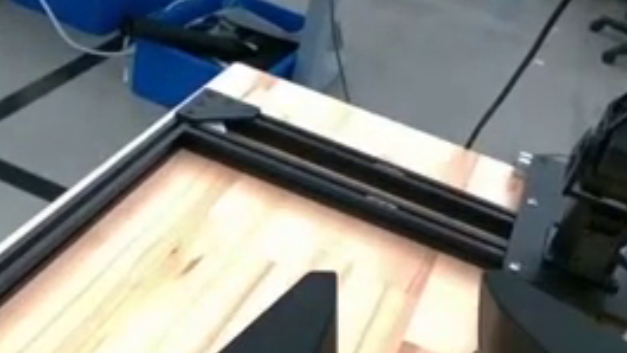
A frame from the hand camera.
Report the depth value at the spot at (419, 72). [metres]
2.899 m.
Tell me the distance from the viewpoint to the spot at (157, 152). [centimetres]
66.4 cm.
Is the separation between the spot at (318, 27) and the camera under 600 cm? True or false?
True.
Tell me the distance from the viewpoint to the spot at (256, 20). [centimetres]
251.1 cm.
